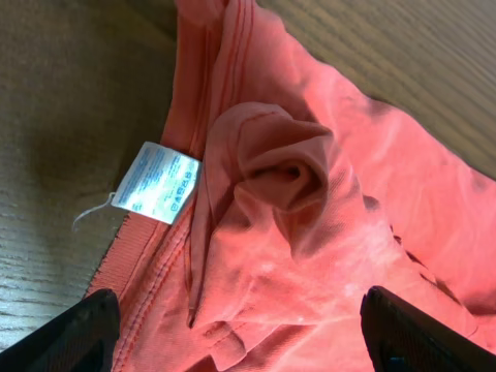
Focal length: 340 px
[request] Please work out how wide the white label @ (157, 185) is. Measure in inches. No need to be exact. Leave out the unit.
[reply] 1
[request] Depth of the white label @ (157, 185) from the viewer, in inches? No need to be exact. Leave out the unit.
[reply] 6
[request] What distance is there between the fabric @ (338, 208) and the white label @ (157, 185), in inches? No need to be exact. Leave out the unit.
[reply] 3
